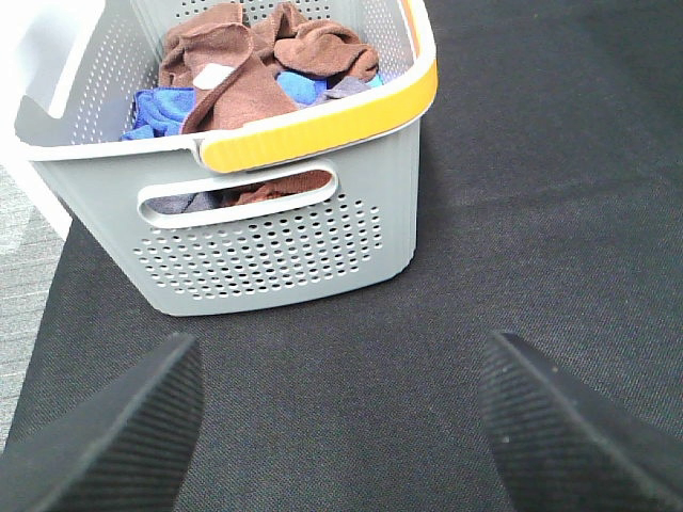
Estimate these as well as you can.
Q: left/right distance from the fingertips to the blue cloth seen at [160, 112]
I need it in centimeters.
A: Probably 16.0 centimeters to the left.
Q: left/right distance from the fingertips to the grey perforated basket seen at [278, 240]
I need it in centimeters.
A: Approximately 3.8 centimeters to the left.
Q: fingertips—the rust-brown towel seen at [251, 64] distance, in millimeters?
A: Approximately 403 millimeters.
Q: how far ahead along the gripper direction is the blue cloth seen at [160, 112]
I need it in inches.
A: Still 15.8 inches.
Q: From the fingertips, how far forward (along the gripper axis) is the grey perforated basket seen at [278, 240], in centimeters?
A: About 22.2 centimeters.
